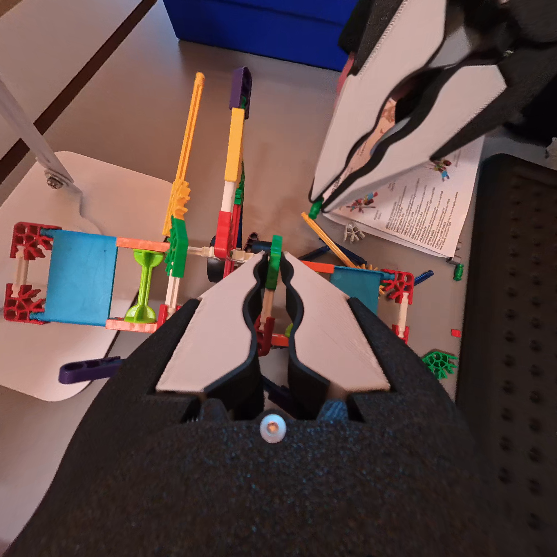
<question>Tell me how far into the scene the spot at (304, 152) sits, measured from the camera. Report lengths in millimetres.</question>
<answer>282 mm</answer>
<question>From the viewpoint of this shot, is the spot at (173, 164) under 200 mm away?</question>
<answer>No</answer>
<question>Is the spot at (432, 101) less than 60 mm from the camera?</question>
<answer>No</answer>
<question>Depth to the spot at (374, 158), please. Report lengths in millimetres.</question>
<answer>139 mm</answer>
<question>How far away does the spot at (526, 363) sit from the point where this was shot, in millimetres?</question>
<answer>202 mm</answer>
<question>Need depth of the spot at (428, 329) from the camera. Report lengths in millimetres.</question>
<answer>227 mm</answer>
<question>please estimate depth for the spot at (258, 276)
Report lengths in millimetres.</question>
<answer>115 mm</answer>
